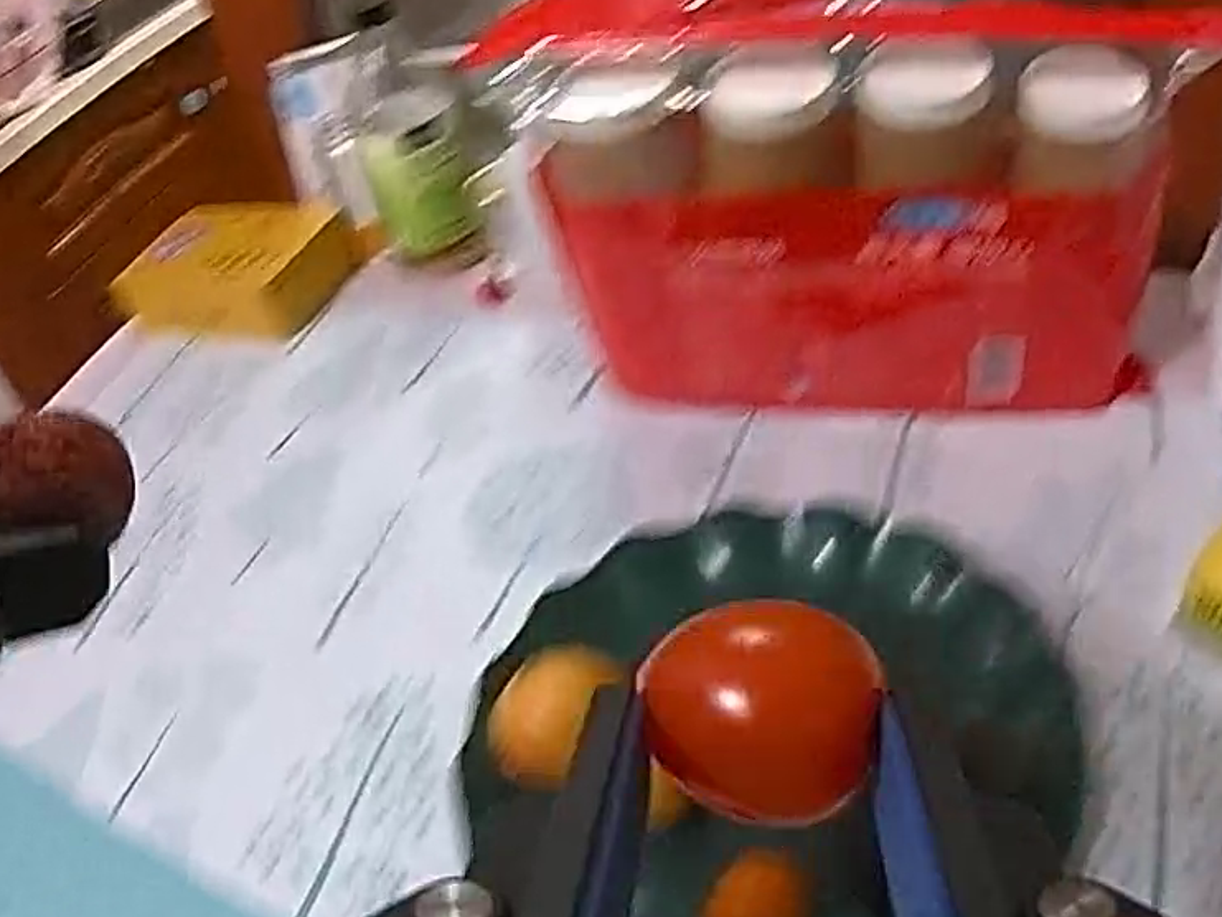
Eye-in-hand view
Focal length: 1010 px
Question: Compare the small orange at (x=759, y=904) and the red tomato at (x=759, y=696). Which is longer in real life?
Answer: small orange

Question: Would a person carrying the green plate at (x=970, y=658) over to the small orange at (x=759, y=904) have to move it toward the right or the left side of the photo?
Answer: left

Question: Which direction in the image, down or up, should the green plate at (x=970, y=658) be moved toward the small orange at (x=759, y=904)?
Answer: down

